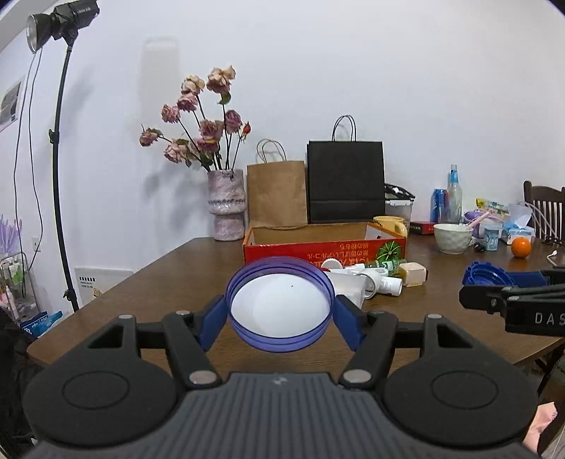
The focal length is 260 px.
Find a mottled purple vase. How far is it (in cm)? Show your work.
Location: (226, 203)
Edges: (208, 206), (246, 204)
Size in pixels = √((246 − 208)² + (206 − 204)²) = 38 px
Actual size ≈ 12.8 cm
Depth = focal length × actual size ÷ size in pixels = 260 × 12.8 ÷ 38 = 87.6 cm
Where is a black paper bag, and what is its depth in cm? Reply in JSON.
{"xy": [346, 172], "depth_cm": 82.9}
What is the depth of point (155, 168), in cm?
97.4
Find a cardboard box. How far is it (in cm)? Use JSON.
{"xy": [350, 243], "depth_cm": 50.0}
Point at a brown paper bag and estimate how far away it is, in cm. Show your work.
Location: (277, 184)
Edges: (247, 184), (305, 181)
Size in pixels = √((305 − 247)² + (184 − 181)²) = 58 px
Actual size ≈ 20.7 cm
Depth = focal length × actual size ÷ size in pixels = 260 × 20.7 ÷ 58 = 92.8 cm
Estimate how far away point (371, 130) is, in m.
0.899
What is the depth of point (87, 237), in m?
1.052
